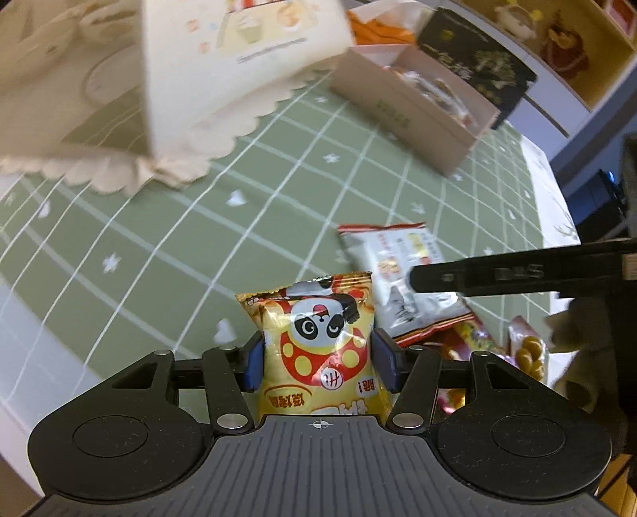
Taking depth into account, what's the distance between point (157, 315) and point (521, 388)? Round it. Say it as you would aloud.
twenty centimetres
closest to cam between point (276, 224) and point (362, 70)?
point (276, 224)
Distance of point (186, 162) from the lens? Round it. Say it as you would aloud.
twenty-three centimetres
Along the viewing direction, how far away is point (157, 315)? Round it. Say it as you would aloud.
seventeen centimetres
